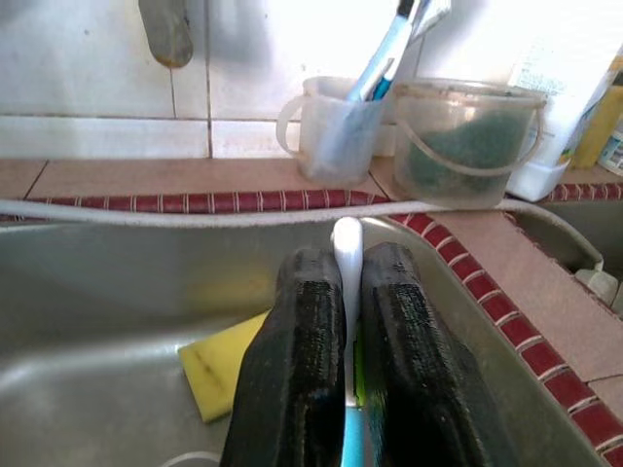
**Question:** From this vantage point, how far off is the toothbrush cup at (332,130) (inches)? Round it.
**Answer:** about 13 inches

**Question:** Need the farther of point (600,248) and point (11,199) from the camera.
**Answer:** point (600,248)

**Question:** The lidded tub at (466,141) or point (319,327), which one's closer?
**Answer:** point (319,327)

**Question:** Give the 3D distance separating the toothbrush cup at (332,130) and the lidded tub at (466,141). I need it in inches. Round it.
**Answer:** about 4 inches

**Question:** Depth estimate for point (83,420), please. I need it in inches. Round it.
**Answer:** about 12 inches

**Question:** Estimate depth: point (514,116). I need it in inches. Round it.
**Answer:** about 12 inches

